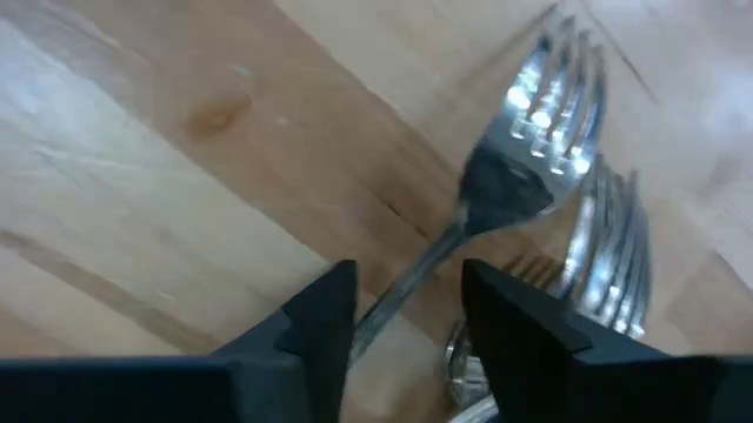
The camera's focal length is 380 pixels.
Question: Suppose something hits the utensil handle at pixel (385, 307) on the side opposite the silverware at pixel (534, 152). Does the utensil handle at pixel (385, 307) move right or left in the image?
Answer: right

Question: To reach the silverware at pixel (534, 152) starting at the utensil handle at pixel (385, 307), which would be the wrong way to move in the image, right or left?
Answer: left

